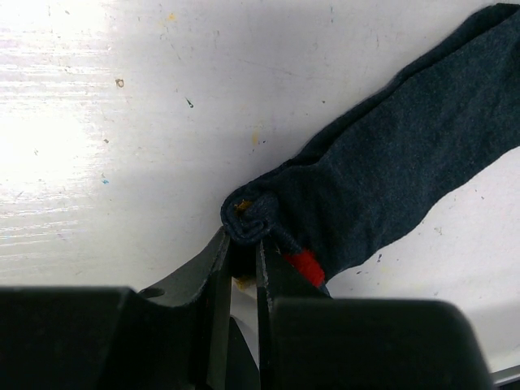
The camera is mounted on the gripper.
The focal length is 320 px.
What forward advance puts the fingertips level with the sock seen at (361, 184), in inches?
=> 0.8 in
